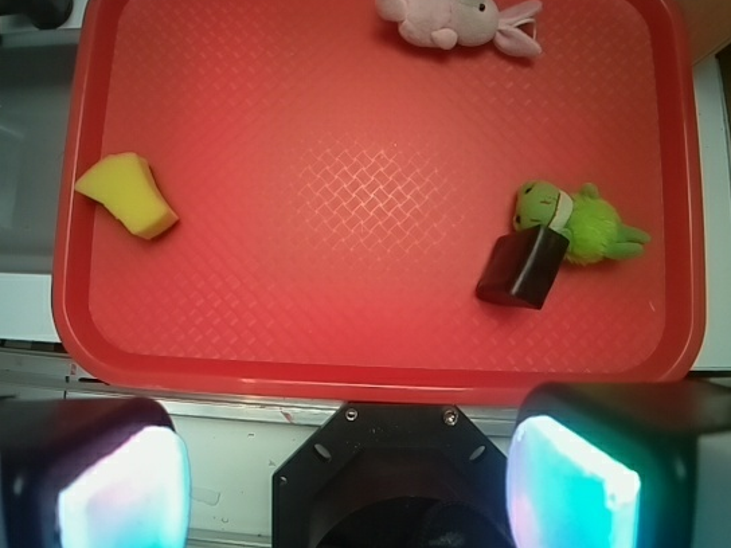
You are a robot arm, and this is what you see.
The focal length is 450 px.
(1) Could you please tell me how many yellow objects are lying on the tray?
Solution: There is one yellow object on the tray.
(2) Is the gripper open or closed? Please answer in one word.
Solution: Open
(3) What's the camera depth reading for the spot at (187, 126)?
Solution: The spot at (187, 126) has a depth from the camera of 29.9 cm.
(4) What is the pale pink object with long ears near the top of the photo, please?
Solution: A plush rabbit toy
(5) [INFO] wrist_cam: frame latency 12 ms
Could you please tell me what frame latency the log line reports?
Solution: The log line reports a frame latency of 12 ms.
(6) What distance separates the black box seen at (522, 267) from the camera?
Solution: From the viewpoint of this photo, the black box seen at (522, 267) is 24.6 cm away.
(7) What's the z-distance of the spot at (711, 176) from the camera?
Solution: The z-distance from the camera to the spot at (711, 176) is 31.5 cm.
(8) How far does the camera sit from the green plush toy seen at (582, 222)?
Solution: The depth of the green plush toy seen at (582, 222) is 26.6 cm.
